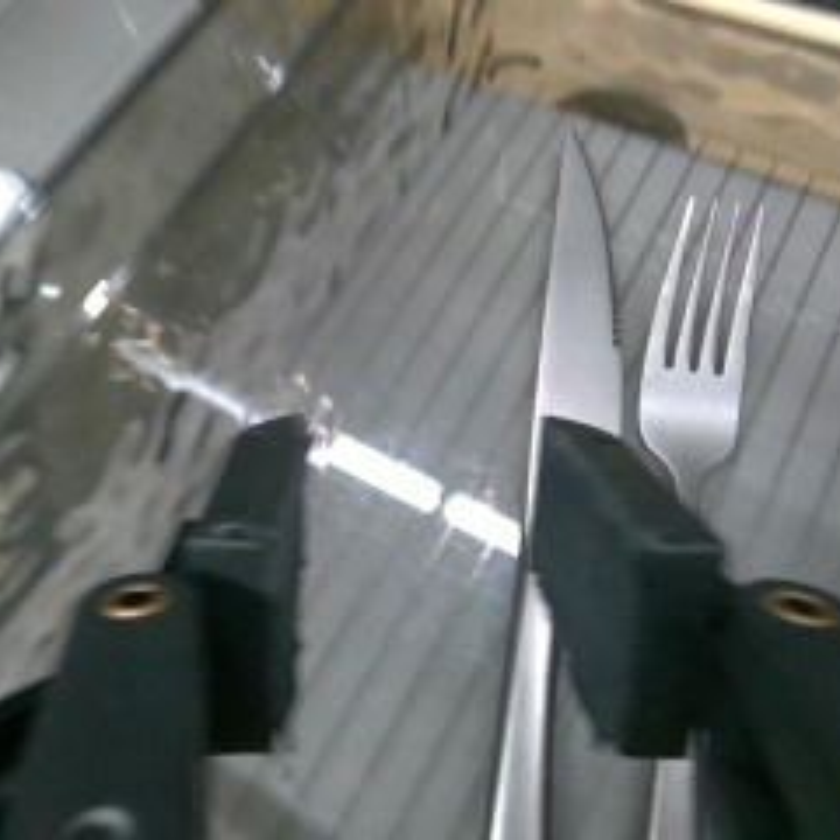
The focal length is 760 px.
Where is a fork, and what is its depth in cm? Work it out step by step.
Location: (694, 372)
Edges: (648, 348), (742, 359)
Size in the image = √((742 − 648)² + (359 − 348)²) = 95 px
True size ≈ 2.4 cm
Distance = focal length × true size / size in the image = 760 × 2.4 / 95 = 19.2 cm
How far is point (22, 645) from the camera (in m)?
0.18
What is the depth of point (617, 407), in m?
0.18
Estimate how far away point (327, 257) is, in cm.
20.4
